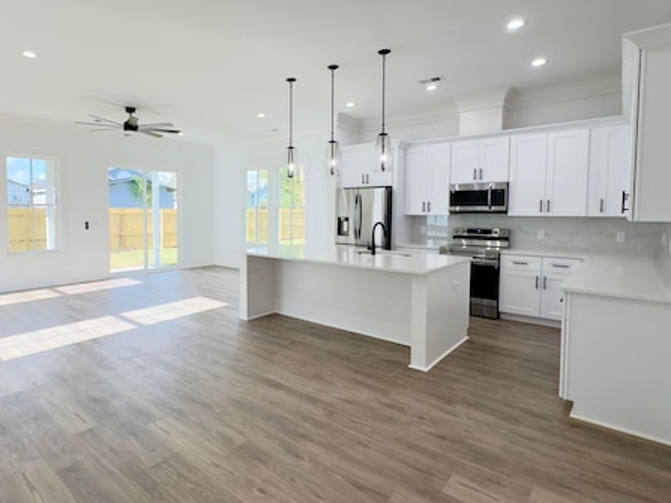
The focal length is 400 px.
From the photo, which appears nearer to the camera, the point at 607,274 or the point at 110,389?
the point at 110,389

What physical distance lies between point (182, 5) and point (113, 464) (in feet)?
9.92

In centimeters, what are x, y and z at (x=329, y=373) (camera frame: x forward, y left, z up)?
(344, 8, -100)

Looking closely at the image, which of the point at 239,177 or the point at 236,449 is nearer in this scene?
the point at 236,449

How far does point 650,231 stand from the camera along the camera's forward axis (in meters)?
5.03

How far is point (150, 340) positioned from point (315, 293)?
190 cm

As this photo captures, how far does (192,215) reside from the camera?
8.98 m

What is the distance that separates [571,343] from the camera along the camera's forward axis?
2.94m

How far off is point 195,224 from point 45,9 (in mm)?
6598

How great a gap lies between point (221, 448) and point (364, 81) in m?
4.14

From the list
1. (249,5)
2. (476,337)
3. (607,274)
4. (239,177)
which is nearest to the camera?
(249,5)

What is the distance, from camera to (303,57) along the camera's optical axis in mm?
3914

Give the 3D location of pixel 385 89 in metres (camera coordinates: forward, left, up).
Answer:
(5.13, -0.59, 2.08)

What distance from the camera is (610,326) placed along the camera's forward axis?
9.19 feet

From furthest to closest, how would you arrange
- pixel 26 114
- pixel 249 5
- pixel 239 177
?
1. pixel 239 177
2. pixel 26 114
3. pixel 249 5

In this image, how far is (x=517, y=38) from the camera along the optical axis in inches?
147

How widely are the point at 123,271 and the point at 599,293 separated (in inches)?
312

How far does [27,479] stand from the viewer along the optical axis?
6.24 feet

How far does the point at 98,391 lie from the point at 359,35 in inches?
141

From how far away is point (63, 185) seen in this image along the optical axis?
662cm

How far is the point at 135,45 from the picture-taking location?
134 inches

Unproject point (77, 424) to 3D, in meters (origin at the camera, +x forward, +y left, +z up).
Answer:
(2.42, 1.66, -1.10)

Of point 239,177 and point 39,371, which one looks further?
point 239,177
